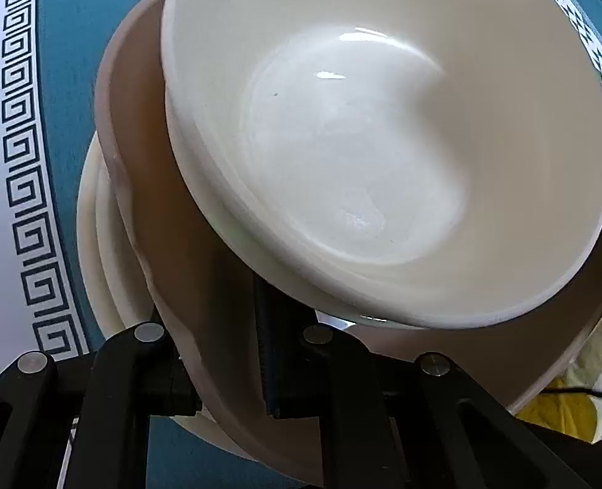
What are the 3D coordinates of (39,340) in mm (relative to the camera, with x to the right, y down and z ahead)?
(-101, 43, 123)

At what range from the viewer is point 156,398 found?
0.066 metres

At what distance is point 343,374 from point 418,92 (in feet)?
0.290

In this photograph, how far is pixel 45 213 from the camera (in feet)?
0.425

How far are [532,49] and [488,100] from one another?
2.4cm

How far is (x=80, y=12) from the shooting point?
0.475ft

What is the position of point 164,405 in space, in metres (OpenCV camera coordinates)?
(-0.025, 0.032, 0.067)

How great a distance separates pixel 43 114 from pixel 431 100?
0.159 metres

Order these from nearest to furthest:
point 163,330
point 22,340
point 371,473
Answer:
1. point 371,473
2. point 163,330
3. point 22,340

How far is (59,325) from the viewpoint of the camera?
0.126 metres

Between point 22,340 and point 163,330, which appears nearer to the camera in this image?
point 163,330

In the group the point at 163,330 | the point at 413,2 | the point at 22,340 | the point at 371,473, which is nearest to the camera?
the point at 371,473

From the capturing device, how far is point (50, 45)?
139 mm

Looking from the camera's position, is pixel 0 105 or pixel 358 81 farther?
pixel 0 105

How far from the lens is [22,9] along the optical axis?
0.467ft

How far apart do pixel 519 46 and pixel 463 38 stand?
0.020 m

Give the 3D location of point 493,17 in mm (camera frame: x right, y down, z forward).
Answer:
(67, -69, 96)

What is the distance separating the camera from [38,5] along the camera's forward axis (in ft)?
0.472

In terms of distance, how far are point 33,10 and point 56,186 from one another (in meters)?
0.116

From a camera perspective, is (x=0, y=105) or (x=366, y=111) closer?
(x=366, y=111)

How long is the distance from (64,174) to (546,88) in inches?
7.05

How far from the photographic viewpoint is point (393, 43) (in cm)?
11.1

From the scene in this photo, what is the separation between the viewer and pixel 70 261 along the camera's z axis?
0.425 feet
